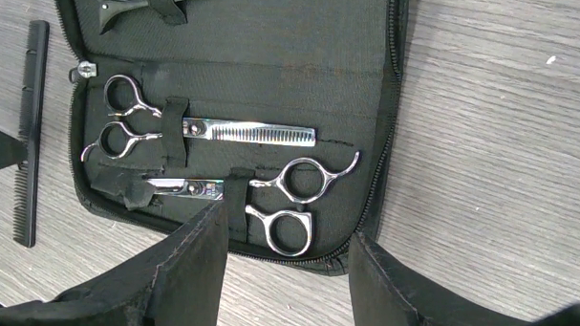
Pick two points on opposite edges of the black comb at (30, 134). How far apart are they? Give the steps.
True size ≈ 17.1 cm
Edge pixels: (23, 244), (38, 20)
Size in pixels = √((38 - 23)² + (244 - 20)²) = 225 px
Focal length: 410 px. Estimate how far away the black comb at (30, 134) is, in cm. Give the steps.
Depth = focal length · true size / size in pixels = 410 · 17.1 / 225 = 31.2 cm
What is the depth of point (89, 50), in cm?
26.8
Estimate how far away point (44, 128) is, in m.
0.307
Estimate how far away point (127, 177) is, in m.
0.267
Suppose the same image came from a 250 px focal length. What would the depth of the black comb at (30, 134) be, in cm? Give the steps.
Depth = focal length · true size / size in pixels = 250 · 17.1 / 225 = 19.0 cm
